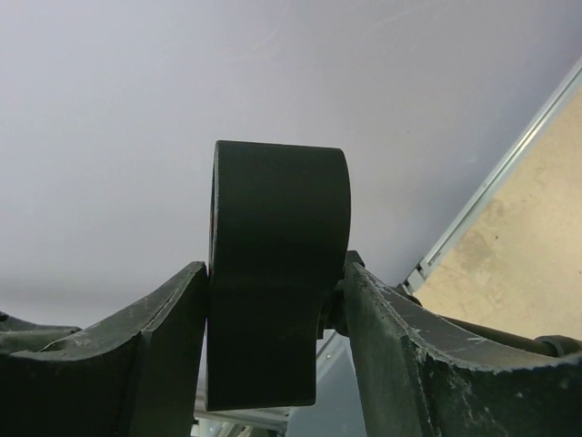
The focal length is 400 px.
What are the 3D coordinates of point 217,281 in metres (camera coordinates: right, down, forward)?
(-0.022, 0.019, 0.117)

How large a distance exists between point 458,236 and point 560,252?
133 millimetres

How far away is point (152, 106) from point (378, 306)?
39.5cm

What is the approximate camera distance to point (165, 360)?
89 mm

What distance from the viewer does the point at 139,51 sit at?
398 mm

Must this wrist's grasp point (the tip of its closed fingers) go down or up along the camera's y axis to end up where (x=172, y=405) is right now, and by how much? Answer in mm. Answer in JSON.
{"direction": "down", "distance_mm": 17}

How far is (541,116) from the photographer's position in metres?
0.462

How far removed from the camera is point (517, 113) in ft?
1.580

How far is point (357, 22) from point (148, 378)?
42.3cm

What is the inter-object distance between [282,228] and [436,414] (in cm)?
6.1

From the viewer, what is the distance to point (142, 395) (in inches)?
2.91

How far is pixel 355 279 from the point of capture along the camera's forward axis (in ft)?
0.431

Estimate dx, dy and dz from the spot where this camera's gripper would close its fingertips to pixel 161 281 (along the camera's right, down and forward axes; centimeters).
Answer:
(-17.5, 6.0, 39.5)

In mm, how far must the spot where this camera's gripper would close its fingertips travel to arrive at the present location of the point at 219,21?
342

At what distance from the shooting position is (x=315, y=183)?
0.115 metres

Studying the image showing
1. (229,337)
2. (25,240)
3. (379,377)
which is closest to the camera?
(379,377)

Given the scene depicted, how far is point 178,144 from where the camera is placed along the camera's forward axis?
452mm

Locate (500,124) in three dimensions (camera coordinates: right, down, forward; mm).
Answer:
(256, -115, 487)

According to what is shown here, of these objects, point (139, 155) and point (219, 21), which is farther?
point (139, 155)

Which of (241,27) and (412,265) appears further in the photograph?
(412,265)

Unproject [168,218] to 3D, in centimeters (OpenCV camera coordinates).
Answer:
(-15.5, 0.0, 49.6)

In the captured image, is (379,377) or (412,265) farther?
(412,265)

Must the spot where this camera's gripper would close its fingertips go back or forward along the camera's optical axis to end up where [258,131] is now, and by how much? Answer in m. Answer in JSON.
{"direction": "forward", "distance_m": 0.310}

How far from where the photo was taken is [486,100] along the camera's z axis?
0.471 meters

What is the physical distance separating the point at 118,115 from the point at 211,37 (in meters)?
0.131

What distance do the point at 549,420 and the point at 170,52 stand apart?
436 millimetres

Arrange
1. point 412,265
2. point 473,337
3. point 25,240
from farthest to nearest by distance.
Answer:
point 412,265 > point 25,240 > point 473,337
